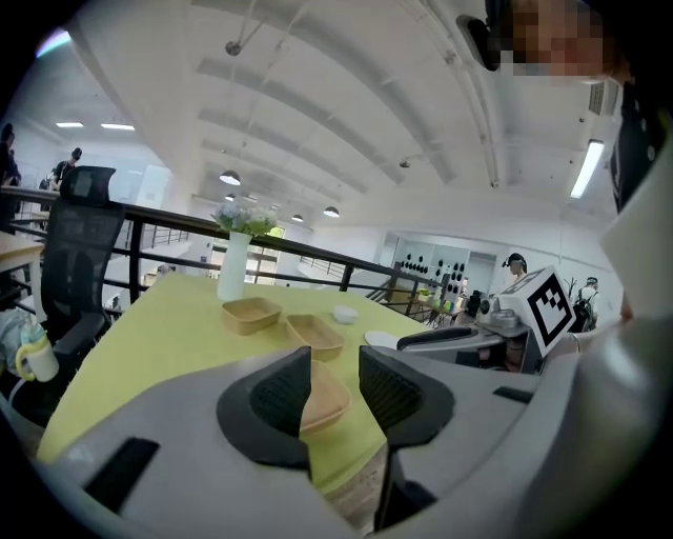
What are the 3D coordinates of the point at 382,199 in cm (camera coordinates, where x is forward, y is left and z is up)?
(502.8, -150.6, 235.1)

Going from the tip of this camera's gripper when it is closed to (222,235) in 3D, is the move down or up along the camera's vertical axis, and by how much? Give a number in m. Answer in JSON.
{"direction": "up", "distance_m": 0.234}

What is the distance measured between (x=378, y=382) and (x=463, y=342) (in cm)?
10.8

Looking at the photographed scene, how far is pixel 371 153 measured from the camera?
3514mm

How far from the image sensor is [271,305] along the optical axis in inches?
19.47

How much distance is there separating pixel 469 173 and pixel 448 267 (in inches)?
120.86

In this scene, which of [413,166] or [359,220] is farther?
[359,220]

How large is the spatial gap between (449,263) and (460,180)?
8.954 ft

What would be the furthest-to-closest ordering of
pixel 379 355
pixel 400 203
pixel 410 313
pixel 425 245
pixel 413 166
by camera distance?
pixel 425 245
pixel 400 203
pixel 413 166
pixel 410 313
pixel 379 355

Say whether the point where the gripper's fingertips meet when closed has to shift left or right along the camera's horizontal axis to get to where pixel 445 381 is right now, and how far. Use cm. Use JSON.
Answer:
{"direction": "right", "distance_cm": 3.8}

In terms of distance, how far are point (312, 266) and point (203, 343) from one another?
232.75 inches

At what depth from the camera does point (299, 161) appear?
4322mm

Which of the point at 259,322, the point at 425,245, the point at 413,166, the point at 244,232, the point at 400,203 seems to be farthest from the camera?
the point at 425,245

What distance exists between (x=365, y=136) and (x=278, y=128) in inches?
85.77

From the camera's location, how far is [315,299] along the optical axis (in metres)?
0.804

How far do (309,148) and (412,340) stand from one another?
505.0 centimetres

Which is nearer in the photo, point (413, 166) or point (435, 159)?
point (435, 159)

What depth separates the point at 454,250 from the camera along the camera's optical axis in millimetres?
4617

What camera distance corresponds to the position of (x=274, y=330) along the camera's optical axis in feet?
1.361

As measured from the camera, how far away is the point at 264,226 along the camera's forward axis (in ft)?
1.661

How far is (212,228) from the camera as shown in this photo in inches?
26.91

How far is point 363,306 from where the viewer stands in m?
0.888

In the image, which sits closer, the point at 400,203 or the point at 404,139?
the point at 404,139

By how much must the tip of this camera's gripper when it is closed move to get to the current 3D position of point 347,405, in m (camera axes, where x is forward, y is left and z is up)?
(0.079, -0.006, -0.147)

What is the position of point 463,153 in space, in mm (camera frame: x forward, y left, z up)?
(2279, -2539, 2344)

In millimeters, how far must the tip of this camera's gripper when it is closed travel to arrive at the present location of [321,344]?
343

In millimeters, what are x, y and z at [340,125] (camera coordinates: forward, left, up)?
(2848, -53, 3210)
